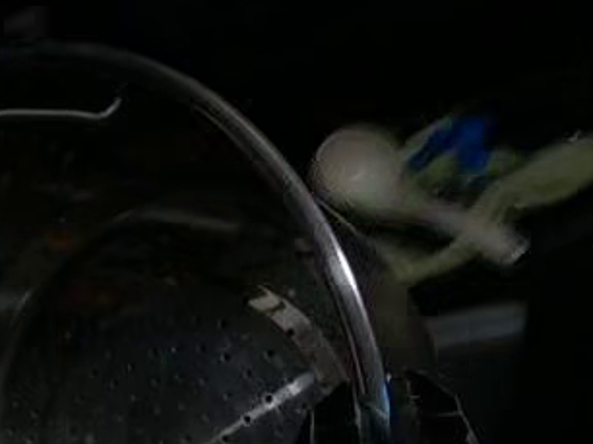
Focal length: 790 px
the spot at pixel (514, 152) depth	66.2 centimeters
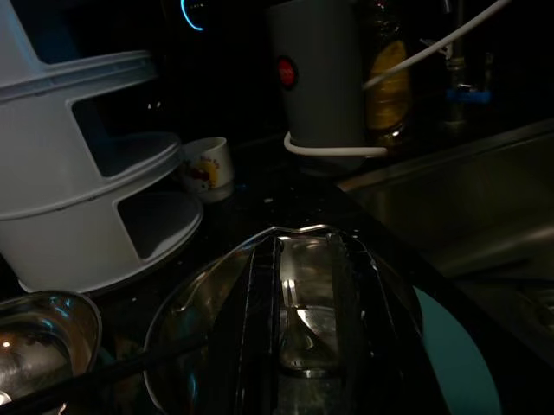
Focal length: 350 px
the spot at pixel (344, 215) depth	42.9 centimeters
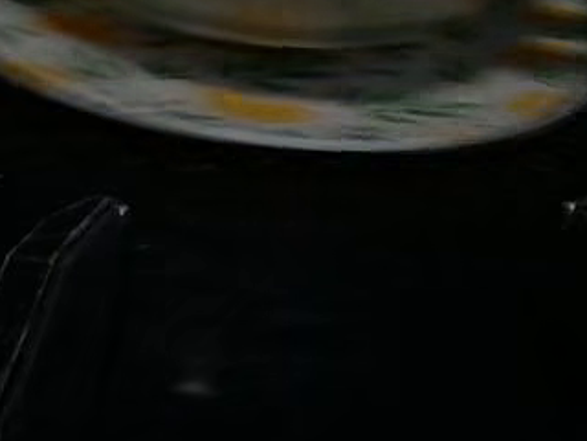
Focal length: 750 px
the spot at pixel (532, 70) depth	20.7 centimeters
